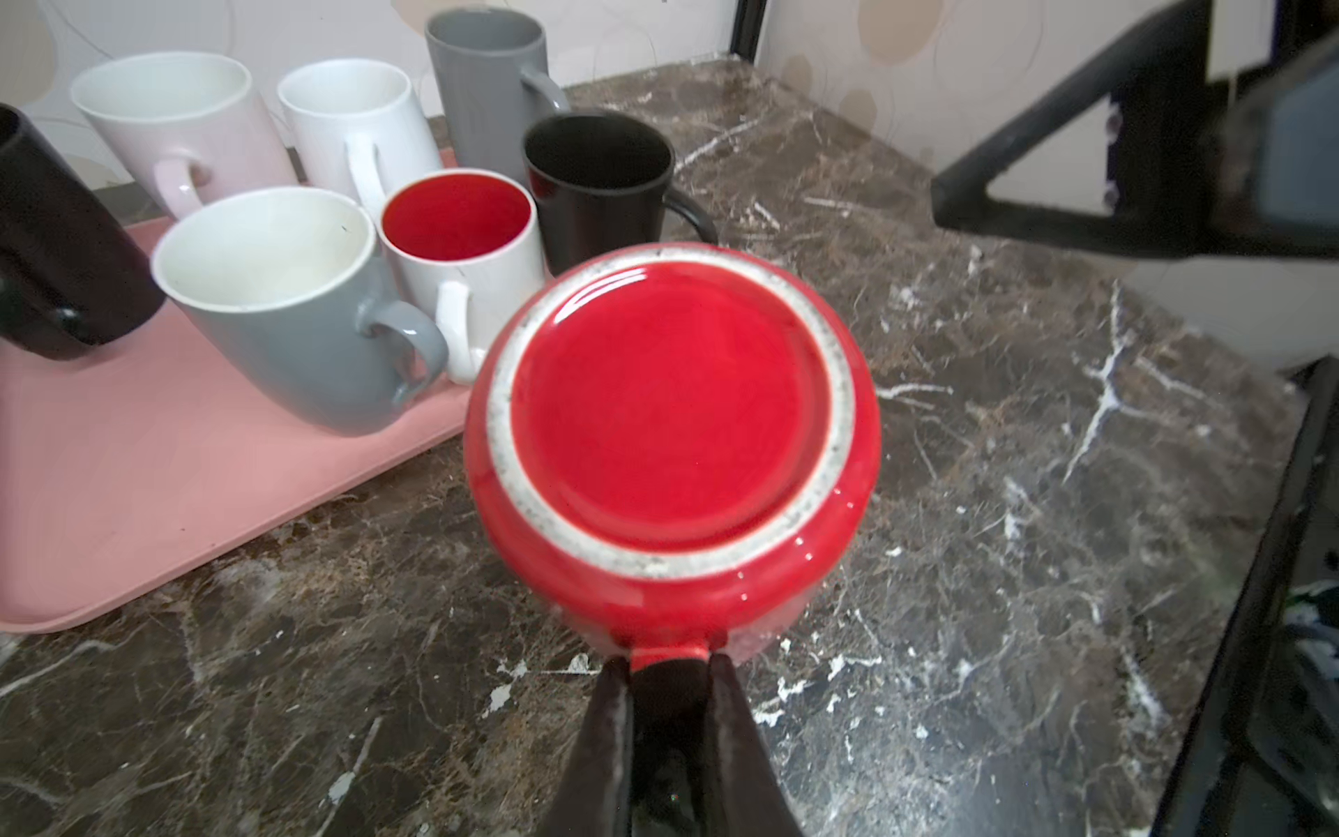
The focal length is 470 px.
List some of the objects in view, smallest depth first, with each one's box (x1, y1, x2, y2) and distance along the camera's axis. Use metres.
gray mug: [151, 186, 448, 435], 0.240 m
white mug: [70, 52, 296, 219], 0.250 m
white mug: [278, 58, 443, 218], 0.295 m
gray mug: [425, 6, 570, 183], 0.305 m
white mug: [379, 168, 545, 384], 0.305 m
black mug: [523, 111, 718, 276], 0.319 m

